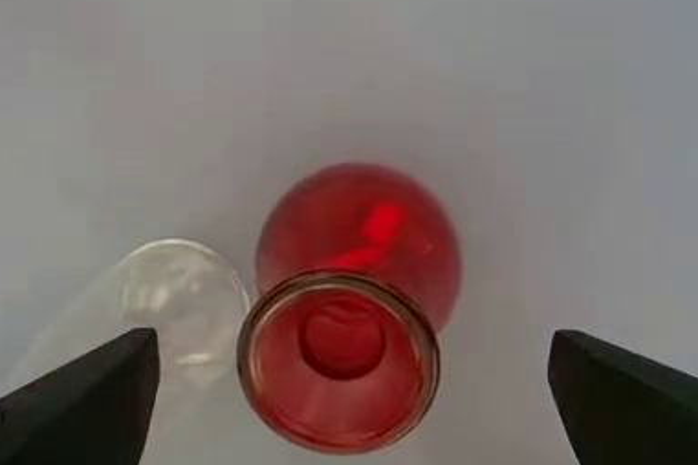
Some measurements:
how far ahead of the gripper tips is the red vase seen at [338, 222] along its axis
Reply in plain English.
3.6 inches forward.
